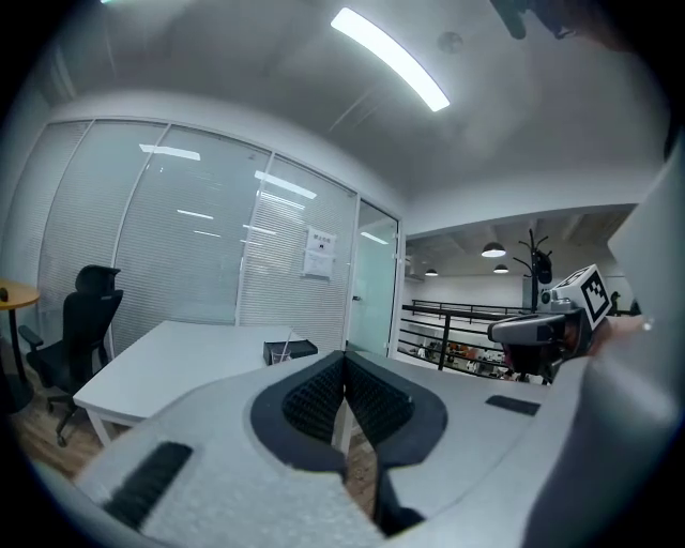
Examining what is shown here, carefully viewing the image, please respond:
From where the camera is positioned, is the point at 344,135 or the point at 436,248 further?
the point at 436,248

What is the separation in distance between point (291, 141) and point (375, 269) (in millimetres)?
1874

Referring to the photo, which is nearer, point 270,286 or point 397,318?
point 270,286

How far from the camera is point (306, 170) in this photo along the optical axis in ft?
5.129

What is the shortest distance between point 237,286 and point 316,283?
2.396 ft

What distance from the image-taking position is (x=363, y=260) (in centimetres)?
206.0

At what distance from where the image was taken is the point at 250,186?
1227 mm

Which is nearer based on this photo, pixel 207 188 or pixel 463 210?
pixel 207 188

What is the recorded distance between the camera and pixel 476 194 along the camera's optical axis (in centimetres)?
170.9

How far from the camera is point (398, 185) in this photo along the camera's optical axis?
8.399 ft

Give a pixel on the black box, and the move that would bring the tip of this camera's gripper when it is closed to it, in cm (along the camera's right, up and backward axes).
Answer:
[295, 349], offset (-24.1, -32.9, -63.4)

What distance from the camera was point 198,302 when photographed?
0.979 metres

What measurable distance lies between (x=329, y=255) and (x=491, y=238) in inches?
235.62

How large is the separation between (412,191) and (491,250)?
6.921 feet

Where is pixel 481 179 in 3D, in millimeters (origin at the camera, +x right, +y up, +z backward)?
(1934, 1313, -1654)

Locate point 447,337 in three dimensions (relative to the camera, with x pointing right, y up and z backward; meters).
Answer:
(1.445, -0.892, -1.905)

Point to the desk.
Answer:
[181, 349]

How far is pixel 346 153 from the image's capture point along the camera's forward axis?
6.205ft

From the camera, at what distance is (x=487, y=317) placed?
1.945 metres
